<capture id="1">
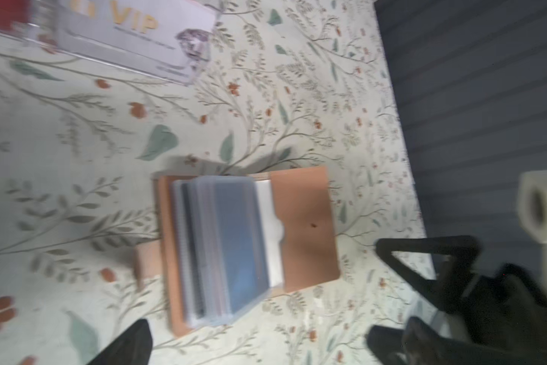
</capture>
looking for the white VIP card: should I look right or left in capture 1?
left
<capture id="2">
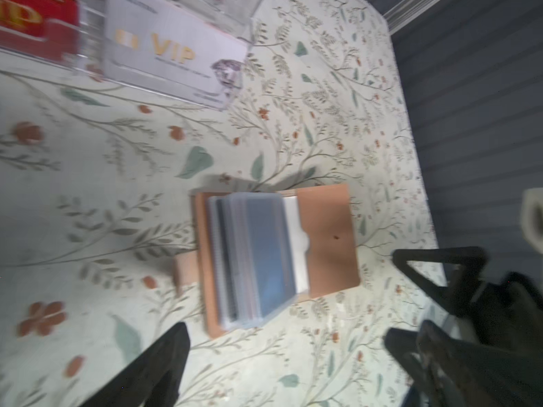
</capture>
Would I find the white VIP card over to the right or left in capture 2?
left
